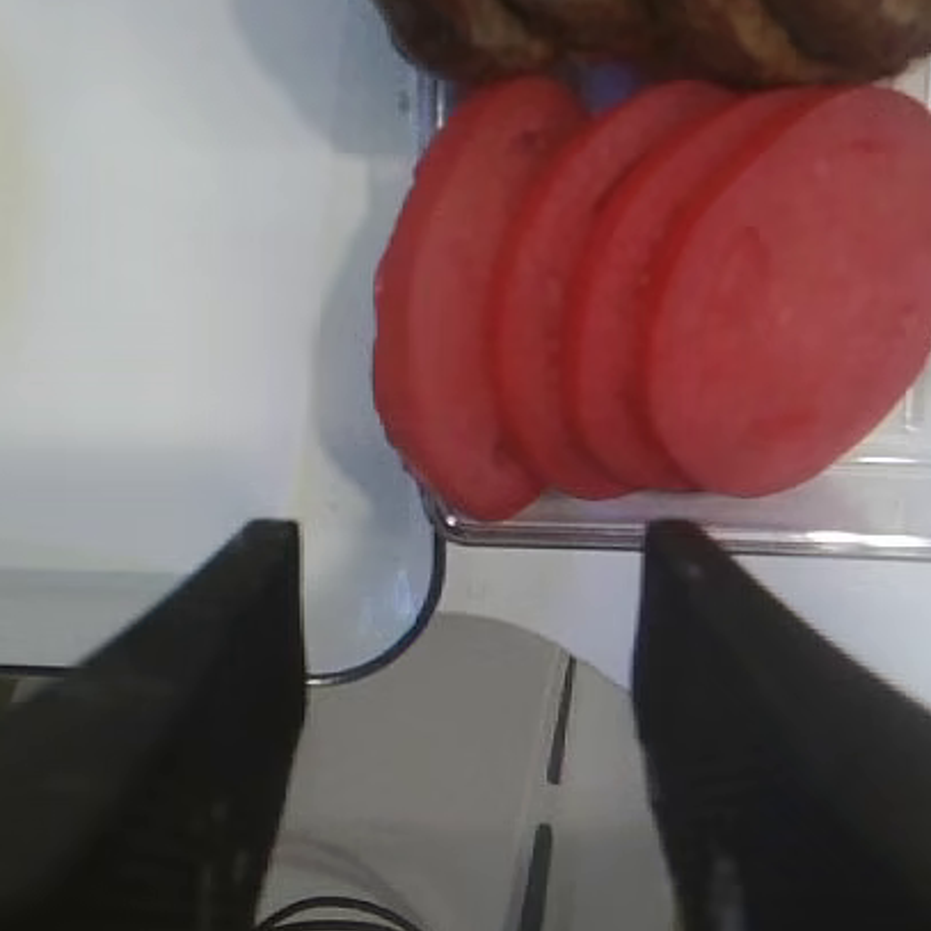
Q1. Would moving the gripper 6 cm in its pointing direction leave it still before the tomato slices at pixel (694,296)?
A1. Yes

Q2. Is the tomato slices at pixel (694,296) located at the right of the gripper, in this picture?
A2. Yes

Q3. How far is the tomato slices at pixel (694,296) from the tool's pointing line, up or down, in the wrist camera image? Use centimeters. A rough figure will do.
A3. Up 1 cm

